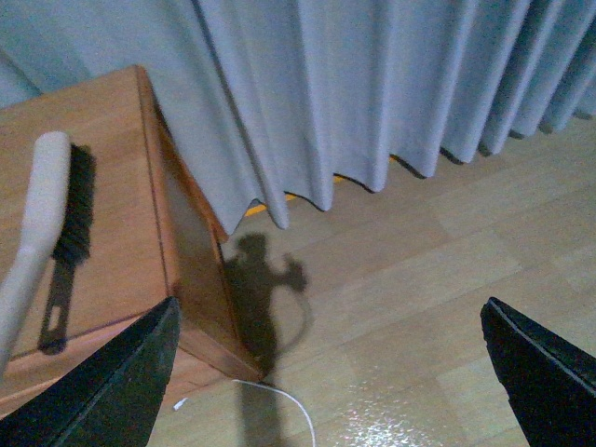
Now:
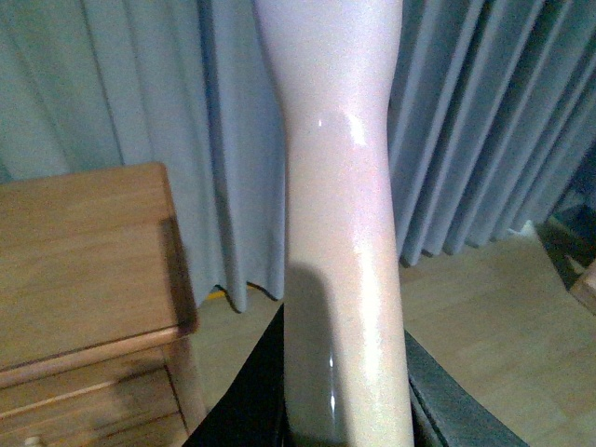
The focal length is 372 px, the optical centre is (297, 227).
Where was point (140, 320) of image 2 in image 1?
[106, 310]
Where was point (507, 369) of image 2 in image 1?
out of view
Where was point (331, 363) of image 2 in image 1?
moved
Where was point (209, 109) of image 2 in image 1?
out of view
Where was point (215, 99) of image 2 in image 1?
out of view
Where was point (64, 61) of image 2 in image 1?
out of view
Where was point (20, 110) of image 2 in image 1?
out of view
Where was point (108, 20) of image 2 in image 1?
out of view
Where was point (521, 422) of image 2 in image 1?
out of view
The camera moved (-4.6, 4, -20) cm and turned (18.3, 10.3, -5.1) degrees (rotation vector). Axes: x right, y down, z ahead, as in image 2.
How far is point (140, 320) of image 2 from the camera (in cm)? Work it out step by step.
Same point in image 1: (106, 310)
Lens distortion: small
Corrected for the turn = (106, 310) rotated by (-18.3, -10.3, 5.1) degrees = (-40, 445)
Disparity in x = -40 - 140 = -180 px
Pixels from centre = -40 - 297 = -337 px
Depth = (focal length × move right - pixels from centre × move ahead) / disparity = (372 × (-4.6) - (-337) × (-20)) / (-180) = (-1711.2 - 6740) / (-180) = -8451.2 / (-180) = 47.0 cm
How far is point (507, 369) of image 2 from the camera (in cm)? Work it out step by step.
Same point in image 1: out of view, so can't triangulate
Depth by eye ≈ 101.5 cm
